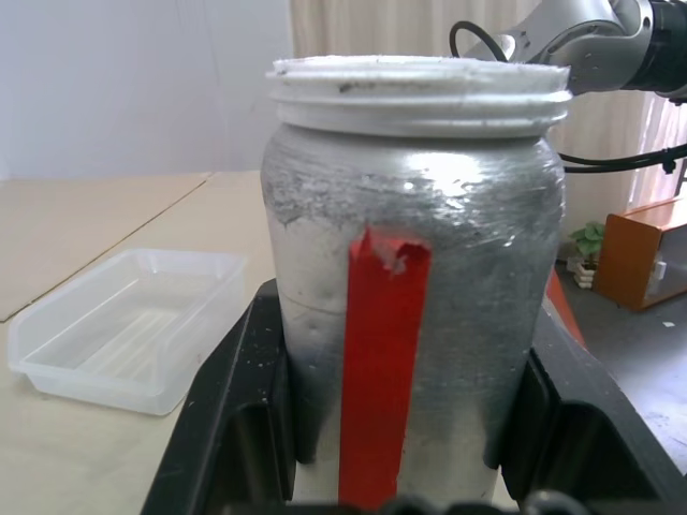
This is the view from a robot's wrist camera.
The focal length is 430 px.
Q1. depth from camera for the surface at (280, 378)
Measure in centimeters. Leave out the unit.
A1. 6.4

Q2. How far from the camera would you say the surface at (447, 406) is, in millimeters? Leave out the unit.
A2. 62

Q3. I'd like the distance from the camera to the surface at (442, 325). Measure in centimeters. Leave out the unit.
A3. 5.7

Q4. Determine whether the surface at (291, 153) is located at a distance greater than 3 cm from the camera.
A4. yes

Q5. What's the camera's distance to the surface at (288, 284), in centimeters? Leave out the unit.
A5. 6.3

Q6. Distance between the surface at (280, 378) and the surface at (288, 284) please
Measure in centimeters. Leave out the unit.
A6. 1.4

